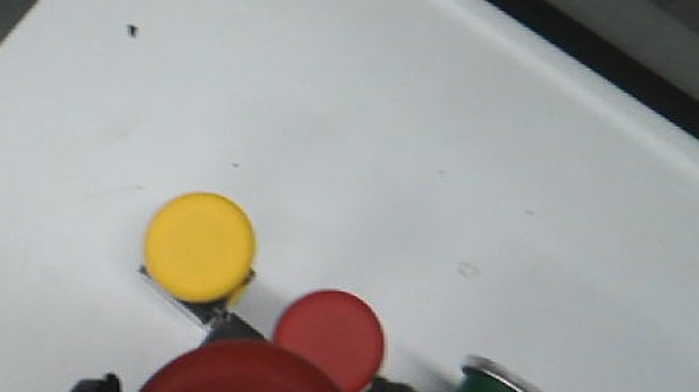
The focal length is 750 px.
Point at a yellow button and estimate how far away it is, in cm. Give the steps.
Pixel: (200, 241)
Edges: (145, 247), (254, 247)
Span in pixels = 254 - 145 = 109 px
Physical span ≈ 3.6 cm
Distance = focal length * physical span / span in pixels = 750 * 3.6 / 109 = 24.8 cm
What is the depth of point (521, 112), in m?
0.351
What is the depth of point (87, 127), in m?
0.333
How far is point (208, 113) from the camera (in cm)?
33.9
